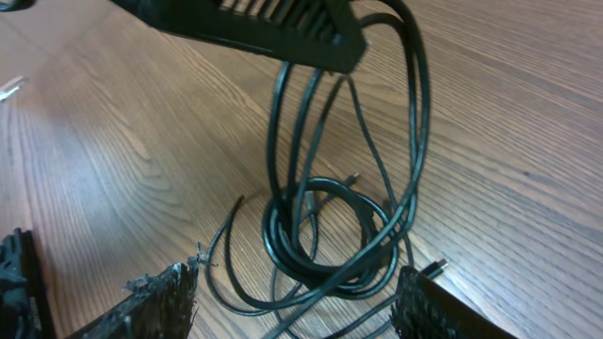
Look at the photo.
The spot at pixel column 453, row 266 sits 26.2 cm from the camera.
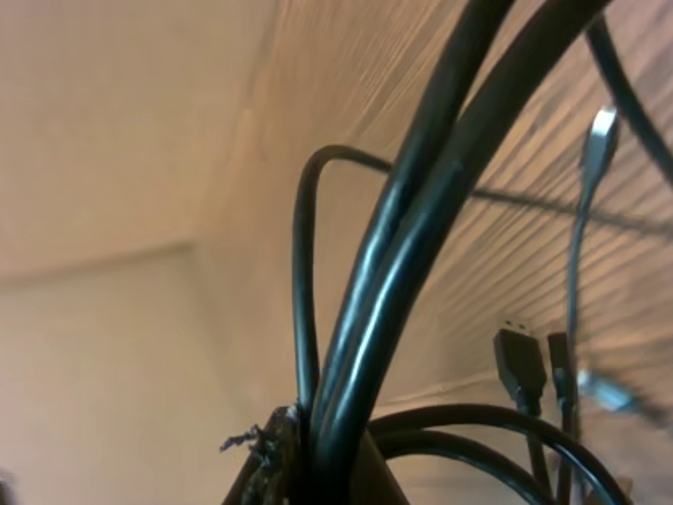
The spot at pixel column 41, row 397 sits 86.4 cm from the camera.
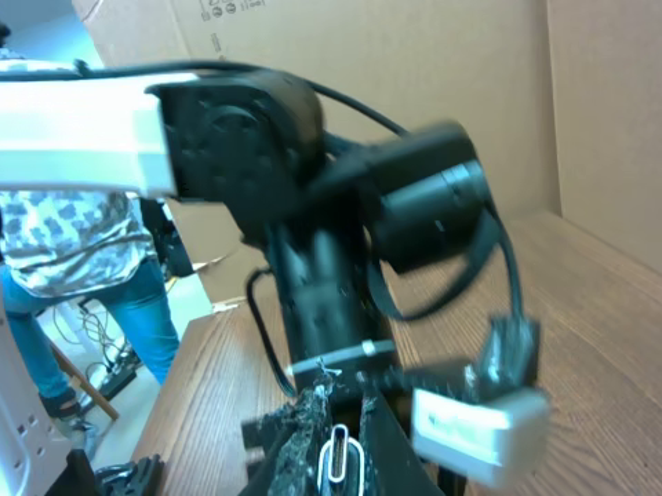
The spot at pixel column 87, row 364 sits 256.0 cm from the camera.
